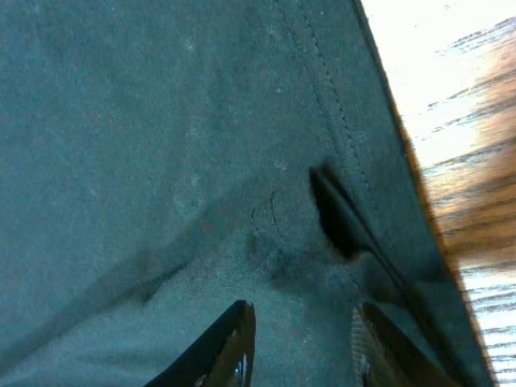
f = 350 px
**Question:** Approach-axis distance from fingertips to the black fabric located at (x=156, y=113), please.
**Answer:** 56 millimeters.

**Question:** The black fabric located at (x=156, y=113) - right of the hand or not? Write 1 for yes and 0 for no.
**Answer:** 0

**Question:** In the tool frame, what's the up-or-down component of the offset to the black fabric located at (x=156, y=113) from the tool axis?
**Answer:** Estimate: 44 millimeters up.

